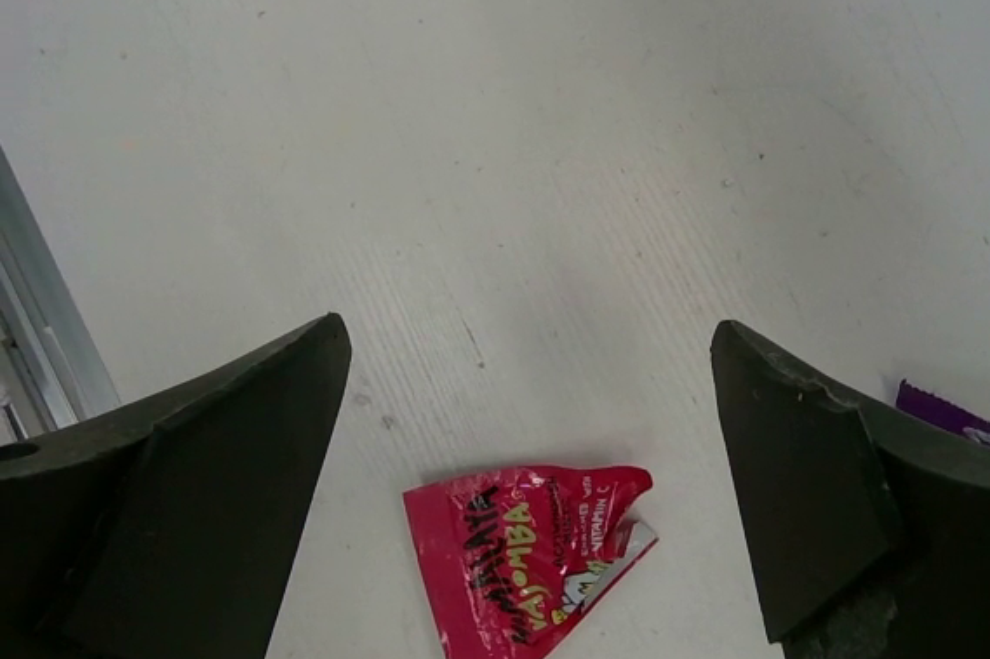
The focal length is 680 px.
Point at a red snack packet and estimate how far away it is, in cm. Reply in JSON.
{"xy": [519, 546], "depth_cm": 28.1}
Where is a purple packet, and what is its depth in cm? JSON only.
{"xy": [914, 399], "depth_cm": 27.2}
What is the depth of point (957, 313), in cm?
28.8
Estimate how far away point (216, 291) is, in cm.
30.1
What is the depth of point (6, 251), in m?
0.305
